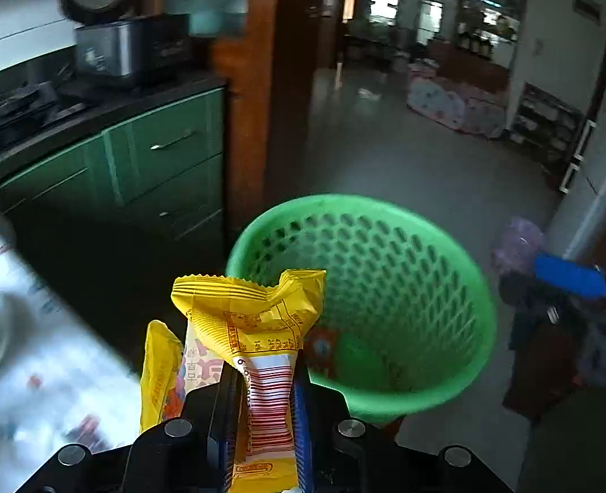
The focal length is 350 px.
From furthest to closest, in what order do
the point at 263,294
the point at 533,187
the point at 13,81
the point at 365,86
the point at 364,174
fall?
1. the point at 365,86
2. the point at 533,187
3. the point at 364,174
4. the point at 13,81
5. the point at 263,294

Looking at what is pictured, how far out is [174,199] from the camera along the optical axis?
954 mm

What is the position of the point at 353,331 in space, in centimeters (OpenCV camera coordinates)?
(8.0, 13.0, 53.0)

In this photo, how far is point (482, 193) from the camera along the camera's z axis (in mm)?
2290

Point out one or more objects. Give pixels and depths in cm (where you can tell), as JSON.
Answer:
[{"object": "green basket", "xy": [405, 394]}, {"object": "yellow snack wrapper", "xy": [257, 354], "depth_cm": 10.4}]

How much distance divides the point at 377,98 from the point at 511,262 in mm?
2865

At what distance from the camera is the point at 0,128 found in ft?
1.841

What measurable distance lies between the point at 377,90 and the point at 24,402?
4.630 meters

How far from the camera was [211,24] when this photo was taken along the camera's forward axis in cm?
91.8

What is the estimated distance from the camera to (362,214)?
0.434 m

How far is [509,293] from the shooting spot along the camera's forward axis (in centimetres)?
16.7

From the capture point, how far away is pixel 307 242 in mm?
440

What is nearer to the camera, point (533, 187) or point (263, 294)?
point (263, 294)

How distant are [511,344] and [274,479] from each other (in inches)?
59.00

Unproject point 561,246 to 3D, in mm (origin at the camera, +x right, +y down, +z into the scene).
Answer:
(1347, -27, 1458)

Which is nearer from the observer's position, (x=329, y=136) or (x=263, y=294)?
(x=263, y=294)

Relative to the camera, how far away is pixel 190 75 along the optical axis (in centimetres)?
88.1

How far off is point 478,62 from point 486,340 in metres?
4.639
